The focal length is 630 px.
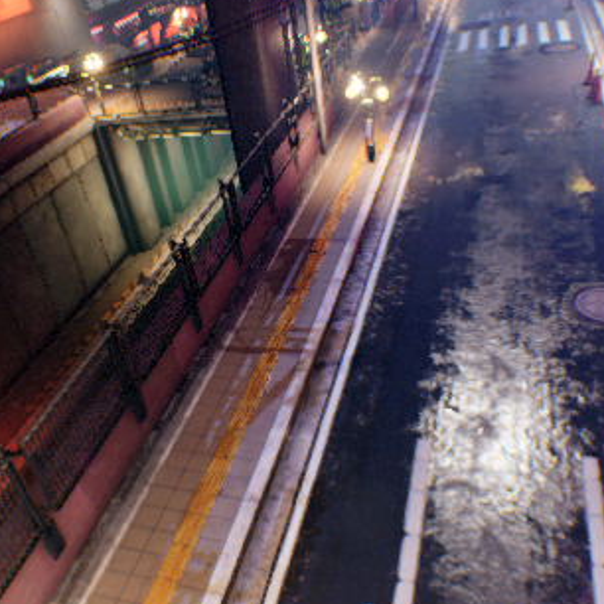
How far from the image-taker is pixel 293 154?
1587cm

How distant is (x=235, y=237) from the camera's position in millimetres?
12474

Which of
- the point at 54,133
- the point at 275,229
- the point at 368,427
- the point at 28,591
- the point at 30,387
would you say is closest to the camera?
the point at 28,591

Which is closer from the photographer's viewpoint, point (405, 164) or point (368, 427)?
point (368, 427)

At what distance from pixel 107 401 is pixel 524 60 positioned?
2120cm

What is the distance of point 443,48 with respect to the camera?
27241 mm

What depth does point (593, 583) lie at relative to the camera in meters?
7.30

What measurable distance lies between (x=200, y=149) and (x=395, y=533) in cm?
2882

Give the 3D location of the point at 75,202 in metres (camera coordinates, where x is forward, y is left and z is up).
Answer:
(24.43, 9.01, 3.94)

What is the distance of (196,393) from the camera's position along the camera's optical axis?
34.4ft

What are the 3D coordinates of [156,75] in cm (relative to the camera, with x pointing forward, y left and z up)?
(2978, 698, 1071)

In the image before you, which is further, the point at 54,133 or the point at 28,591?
the point at 54,133

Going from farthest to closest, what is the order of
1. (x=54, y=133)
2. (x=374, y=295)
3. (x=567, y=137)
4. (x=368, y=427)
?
(x=54, y=133) → (x=567, y=137) → (x=374, y=295) → (x=368, y=427)

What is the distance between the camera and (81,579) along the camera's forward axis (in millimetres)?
7720

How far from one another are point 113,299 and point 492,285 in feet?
56.7

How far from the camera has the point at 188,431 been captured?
9.76m

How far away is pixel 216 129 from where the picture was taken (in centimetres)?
2642

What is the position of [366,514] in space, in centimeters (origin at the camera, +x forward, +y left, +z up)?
(837, -82, -281)

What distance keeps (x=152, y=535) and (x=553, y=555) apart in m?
4.95

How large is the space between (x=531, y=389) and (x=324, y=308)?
394cm

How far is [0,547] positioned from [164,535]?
2288mm

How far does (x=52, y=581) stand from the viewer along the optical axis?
7.53m

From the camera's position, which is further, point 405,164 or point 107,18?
point 107,18
